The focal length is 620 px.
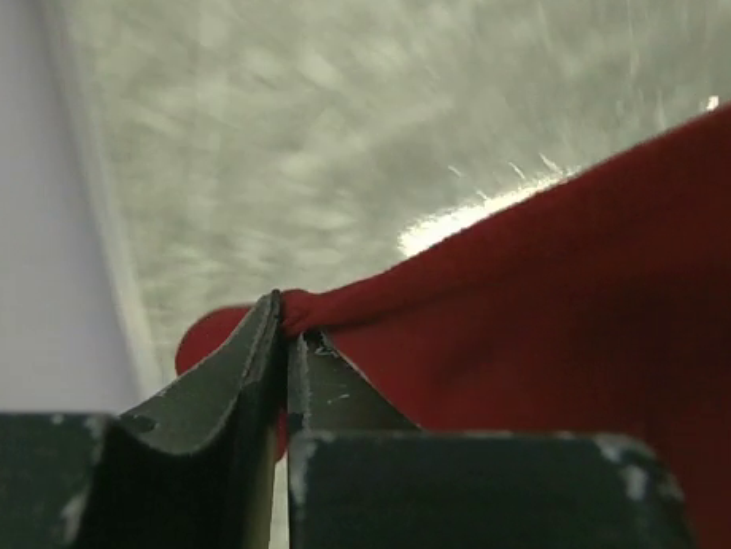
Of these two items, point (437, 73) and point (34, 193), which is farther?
point (34, 193)

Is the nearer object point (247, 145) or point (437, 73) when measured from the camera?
point (437, 73)

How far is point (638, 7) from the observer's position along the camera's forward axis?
0.285 meters

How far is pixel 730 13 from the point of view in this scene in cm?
27.3

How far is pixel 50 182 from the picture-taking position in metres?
0.401

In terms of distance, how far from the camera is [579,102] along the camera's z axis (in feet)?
0.972

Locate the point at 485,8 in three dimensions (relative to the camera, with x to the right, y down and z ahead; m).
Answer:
(0.060, -0.132, 0.308)

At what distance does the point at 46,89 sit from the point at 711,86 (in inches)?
15.95

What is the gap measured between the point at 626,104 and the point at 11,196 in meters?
0.352

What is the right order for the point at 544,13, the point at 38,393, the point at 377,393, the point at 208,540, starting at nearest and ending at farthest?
the point at 208,540 → the point at 377,393 → the point at 544,13 → the point at 38,393

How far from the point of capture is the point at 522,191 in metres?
0.308

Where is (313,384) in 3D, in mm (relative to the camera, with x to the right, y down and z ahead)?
(-8, 16, 92)

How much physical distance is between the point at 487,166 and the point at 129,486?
293 mm

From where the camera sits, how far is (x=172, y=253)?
38.2 centimetres

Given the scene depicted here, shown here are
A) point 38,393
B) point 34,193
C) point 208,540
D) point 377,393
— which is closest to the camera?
point 208,540

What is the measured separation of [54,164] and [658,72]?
0.366 meters

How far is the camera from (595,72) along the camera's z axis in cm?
29.3

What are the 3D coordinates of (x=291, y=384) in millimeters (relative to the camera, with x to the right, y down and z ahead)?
(-11, 17, 95)

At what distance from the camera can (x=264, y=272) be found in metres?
0.360

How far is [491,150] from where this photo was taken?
0.312 meters

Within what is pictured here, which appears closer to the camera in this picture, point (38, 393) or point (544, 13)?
point (544, 13)

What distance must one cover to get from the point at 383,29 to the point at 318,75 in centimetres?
4.3

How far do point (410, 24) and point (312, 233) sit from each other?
0.123 meters
